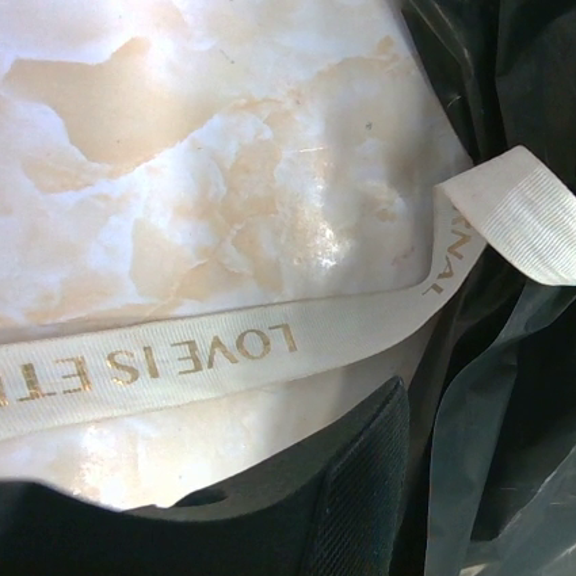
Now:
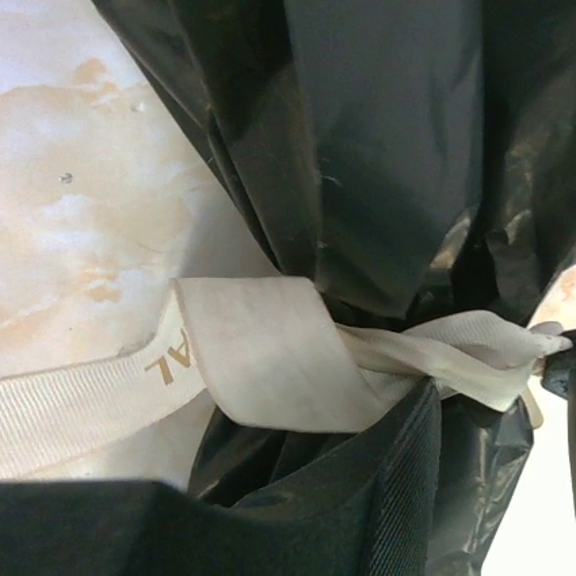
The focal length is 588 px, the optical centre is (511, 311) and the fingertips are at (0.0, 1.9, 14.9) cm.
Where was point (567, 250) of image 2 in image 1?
out of view
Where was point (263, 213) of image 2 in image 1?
[512, 134]
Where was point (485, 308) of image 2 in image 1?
out of view
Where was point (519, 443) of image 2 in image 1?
out of view
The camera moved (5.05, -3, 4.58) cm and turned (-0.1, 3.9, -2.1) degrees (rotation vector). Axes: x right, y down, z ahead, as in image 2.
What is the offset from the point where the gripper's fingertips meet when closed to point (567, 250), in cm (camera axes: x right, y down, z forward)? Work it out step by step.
In image 1: out of view, so can't triangulate
Depth ≈ 16.2 cm
Right of the camera = (x - centre x) * depth / focal length = (567 - 511) * 16.2 / 588 = 1.5 cm
Down from the camera = (y - centre y) * depth / focal length = (250 - 311) * 16.2 / 588 = -1.7 cm
From the fingertips = (right, down, depth) - fingertips = (1.5, -1.7, 16.2) - (0.0, 1.9, 14.9) = (1.5, -3.6, 1.3) cm
Between the fingers? no
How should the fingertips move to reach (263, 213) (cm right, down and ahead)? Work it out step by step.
In image 1: (512, 134)
Lens distortion: small
Corrected for the turn = (512, 134) rotated by (0.1, -3.9, 2.1) degrees = (478, 132)
Parallax in x = 478 - 263 = 215 px
Pixels from centre = 478 - 511 = -33 px
Depth = (focal length * move right - pixels from centre * move ahead) / parallax = (588 * 5.05 - (-33) * 4.58) / 215 = (2969.4 - (-151.14)) / 215 = 3120.54 / 215 = 14.5 cm
Right of the camera = (x - centre x) * depth / focal length = (263 - 511) * 14.5 / 588 = -6.1 cm
Down from the camera = (y - centre y) * depth / focal length = (213 - 311) * 14.5 / 588 = -2.4 cm
From the fingertips = (right, down, depth) - fingertips = (-6.1, -2.4, 14.5) - (0.0, 1.9, 14.9) = (-6.1, -4.3, -0.4) cm
Between the fingers? no
